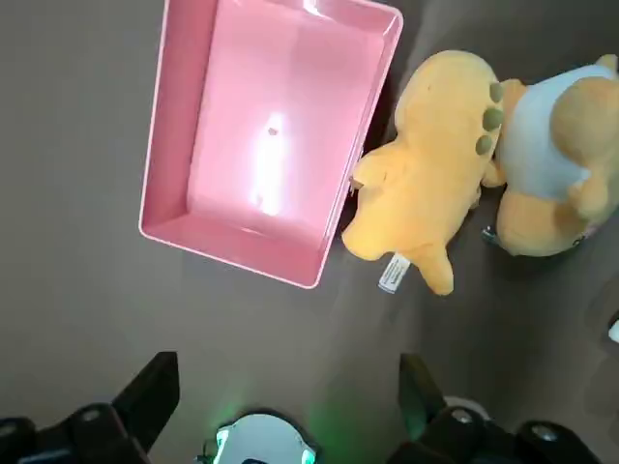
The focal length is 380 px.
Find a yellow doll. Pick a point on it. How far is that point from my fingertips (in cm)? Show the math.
Where the fingertips would meet: pixel (291, 359), depth: about 15.6 cm
Yellow doll: pixel (420, 181), depth: about 39.5 cm
Forward = object depth - fingertip depth = 39.5 - 15.6 = 23.9 cm
Right of the fingertips: about 12.3 cm
Down from the fingertips: about -11.0 cm
Distance = sqrt(forward^2 + right^2 + down^2) = sqrt(23.9^2 + 12.3^2 + (-11.0)^2) = 29.0 cm
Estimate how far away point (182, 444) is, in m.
0.733
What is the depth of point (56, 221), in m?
0.605
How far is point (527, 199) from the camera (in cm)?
42.8
